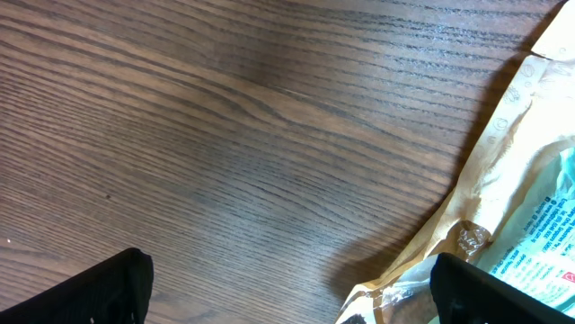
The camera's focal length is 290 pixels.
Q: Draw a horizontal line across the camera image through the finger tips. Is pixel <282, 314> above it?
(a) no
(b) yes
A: (a)
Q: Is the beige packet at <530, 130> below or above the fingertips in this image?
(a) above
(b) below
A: (a)
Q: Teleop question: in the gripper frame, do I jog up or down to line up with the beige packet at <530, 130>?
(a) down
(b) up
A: (b)
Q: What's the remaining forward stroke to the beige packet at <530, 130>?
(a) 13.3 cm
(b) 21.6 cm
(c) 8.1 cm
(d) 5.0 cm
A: (d)
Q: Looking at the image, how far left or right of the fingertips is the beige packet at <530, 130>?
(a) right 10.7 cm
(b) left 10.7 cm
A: (a)
